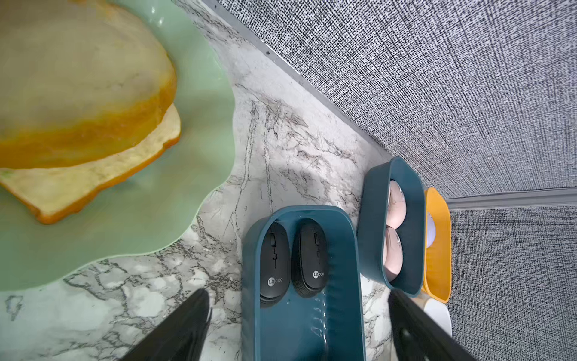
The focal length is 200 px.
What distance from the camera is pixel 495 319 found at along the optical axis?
1.952 feet

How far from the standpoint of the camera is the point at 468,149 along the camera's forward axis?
0.496m

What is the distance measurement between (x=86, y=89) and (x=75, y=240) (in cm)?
9.5

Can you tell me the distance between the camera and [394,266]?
398mm

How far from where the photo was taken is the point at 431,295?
41.1 centimetres

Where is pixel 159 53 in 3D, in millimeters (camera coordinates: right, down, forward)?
(-108, -97, 161)

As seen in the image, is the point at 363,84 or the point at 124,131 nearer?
the point at 124,131

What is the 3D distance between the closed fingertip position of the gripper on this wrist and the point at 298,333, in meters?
0.231

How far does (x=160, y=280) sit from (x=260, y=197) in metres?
0.136

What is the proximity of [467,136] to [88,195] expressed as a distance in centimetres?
63.8

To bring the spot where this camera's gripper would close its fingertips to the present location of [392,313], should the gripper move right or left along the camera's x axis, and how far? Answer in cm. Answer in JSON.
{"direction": "right", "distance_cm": 4.3}

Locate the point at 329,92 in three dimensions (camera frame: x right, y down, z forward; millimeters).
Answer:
(73, -174, 412)

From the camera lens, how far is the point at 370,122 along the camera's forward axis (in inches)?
18.50

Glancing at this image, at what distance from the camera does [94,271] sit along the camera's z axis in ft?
0.559

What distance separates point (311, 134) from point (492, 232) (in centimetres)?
72.5

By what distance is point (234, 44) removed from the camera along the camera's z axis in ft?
0.925

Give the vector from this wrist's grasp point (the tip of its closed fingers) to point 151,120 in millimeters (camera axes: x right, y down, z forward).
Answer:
(-112, -97, 62)

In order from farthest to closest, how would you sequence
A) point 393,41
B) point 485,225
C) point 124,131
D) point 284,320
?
1. point 485,225
2. point 393,41
3. point 284,320
4. point 124,131

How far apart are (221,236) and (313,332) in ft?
0.624

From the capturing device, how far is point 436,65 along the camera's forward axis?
1.095ft

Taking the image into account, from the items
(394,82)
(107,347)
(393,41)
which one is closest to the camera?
(107,347)

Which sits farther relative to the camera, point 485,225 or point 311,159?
point 485,225

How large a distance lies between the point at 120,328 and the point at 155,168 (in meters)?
0.135

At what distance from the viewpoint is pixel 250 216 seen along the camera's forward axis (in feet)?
0.864

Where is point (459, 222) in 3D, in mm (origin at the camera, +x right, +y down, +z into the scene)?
(600, 131, 732)

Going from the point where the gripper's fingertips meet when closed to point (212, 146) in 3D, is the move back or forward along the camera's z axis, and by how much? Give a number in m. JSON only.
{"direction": "forward", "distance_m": 0.106}

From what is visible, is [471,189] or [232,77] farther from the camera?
[471,189]
